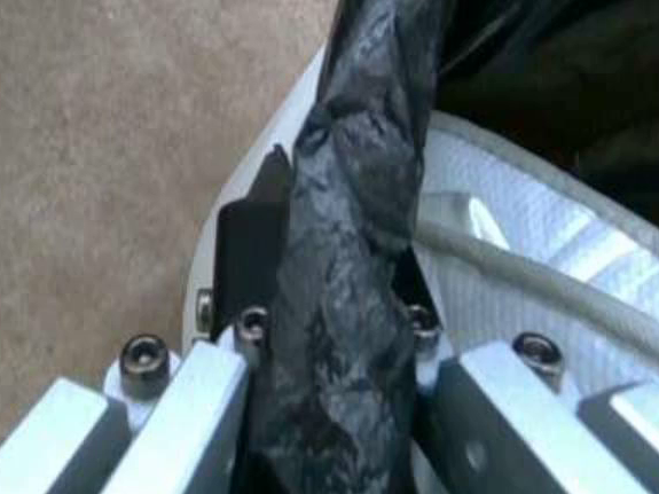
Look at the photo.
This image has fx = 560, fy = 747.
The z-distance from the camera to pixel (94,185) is 0.407 m.
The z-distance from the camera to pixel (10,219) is 0.376 m.
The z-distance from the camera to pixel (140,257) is 0.407 m.
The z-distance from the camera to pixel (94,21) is 0.442 m.
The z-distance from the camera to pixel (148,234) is 0.414 m.
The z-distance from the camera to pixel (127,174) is 0.420 m.
